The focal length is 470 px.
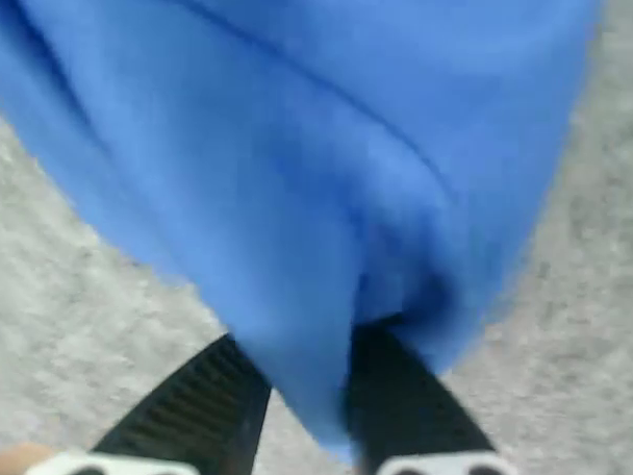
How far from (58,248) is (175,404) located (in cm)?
5.3

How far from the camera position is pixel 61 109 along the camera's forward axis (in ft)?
0.301

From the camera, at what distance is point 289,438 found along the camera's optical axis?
0.147 metres

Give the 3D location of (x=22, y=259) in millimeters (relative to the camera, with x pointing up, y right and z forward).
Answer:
(-6, -74, 120)

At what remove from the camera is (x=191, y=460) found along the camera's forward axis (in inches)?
3.11

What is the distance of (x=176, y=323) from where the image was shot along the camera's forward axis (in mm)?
126

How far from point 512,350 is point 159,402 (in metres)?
0.084

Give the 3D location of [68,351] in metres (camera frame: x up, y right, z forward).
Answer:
(-0.033, -0.071, 0.136)

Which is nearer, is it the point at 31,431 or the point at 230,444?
the point at 230,444

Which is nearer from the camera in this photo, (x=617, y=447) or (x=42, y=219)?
(x=42, y=219)

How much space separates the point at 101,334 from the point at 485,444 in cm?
10.2

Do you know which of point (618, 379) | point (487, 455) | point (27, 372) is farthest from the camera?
point (27, 372)

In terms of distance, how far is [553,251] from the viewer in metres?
0.100

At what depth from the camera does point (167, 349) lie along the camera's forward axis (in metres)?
0.132

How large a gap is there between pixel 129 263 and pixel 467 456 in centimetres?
8.6

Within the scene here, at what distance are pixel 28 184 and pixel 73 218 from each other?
0.45 inches

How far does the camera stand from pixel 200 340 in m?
0.129

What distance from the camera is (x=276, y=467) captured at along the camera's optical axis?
157 mm

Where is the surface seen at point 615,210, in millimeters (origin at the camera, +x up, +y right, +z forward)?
(5, 60, 94)

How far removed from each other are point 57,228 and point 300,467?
0.105 meters

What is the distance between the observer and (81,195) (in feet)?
0.346

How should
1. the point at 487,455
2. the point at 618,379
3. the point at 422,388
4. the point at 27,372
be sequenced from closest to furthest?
1. the point at 487,455
2. the point at 422,388
3. the point at 618,379
4. the point at 27,372
